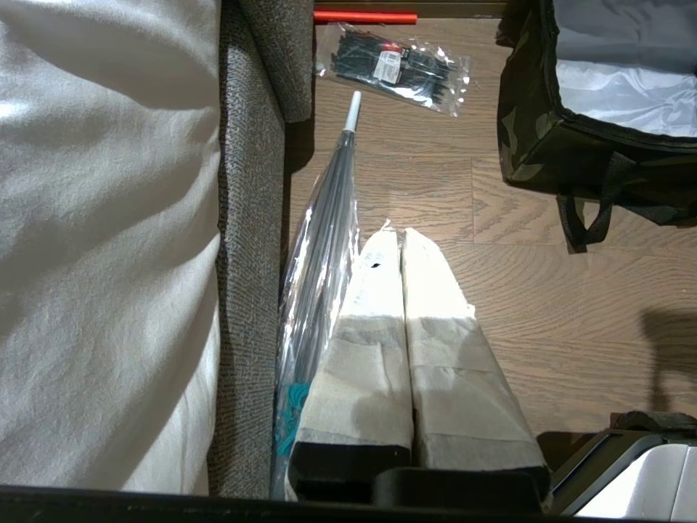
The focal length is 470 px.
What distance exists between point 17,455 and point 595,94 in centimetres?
80.7

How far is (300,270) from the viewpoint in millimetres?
646

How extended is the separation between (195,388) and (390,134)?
536 mm

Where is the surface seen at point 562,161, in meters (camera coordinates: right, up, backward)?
(0.276, 0.130, -0.608)

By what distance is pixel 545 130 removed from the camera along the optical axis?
22.21 inches

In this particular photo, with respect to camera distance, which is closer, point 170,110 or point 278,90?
point 170,110

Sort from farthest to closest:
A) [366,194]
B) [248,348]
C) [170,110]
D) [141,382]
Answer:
[366,194]
[248,348]
[170,110]
[141,382]

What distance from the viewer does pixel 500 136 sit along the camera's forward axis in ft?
2.32

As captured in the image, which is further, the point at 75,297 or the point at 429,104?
the point at 429,104

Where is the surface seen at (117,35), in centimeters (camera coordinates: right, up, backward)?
(-10.3, 10.0, -20.9)

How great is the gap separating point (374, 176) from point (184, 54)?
447mm

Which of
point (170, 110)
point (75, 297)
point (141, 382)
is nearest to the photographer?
point (75, 297)

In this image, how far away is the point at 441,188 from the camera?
69.9 cm

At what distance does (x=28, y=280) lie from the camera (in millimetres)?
158

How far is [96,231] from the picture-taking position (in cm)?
19.7

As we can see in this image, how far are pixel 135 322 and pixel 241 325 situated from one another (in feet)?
0.54

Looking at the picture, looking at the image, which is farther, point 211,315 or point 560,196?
point 560,196

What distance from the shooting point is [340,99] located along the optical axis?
733mm

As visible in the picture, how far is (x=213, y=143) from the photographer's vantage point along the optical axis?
1.110 feet

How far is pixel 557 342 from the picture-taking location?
64.6 centimetres

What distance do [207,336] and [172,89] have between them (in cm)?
15.4

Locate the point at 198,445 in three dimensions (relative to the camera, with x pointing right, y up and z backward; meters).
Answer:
(-0.090, -0.110, -0.279)

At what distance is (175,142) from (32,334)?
14.2cm
